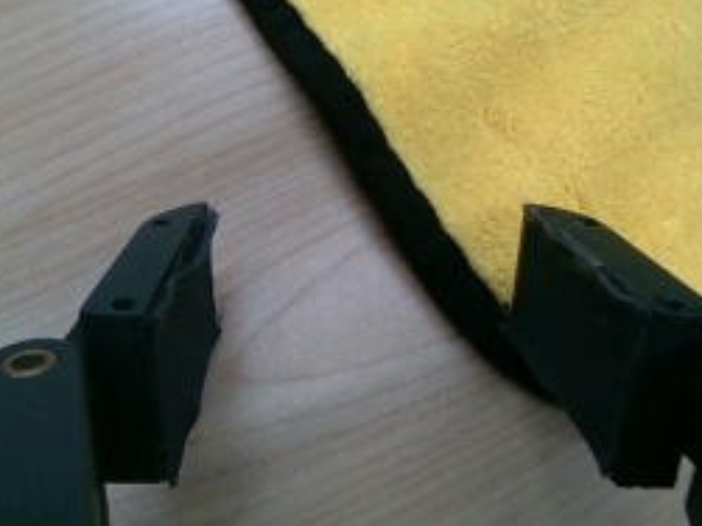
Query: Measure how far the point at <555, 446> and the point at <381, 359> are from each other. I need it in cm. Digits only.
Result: 3.3
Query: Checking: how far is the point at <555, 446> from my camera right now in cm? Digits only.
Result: 10.8
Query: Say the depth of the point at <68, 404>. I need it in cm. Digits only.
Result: 5.9
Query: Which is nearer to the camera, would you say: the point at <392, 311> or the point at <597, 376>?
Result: point at <597, 376>
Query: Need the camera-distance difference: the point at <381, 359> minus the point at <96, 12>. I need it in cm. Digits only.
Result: -2.9
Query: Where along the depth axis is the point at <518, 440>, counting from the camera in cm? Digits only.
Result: 10.8
